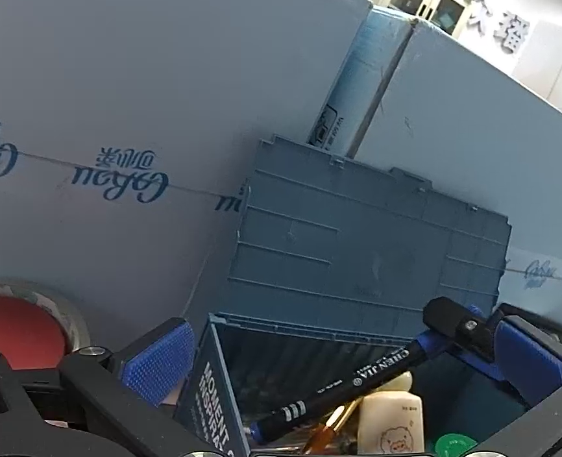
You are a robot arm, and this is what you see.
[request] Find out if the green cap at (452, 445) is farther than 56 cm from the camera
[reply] no
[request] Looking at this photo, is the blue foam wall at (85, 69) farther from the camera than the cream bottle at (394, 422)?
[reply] no
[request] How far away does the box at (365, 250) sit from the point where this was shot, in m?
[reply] about 0.280 m
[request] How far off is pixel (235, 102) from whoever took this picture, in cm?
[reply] about 25.4 cm
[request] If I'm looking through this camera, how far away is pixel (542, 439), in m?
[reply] about 0.064 m
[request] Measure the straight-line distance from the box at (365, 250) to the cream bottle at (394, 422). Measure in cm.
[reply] about 10.5 cm
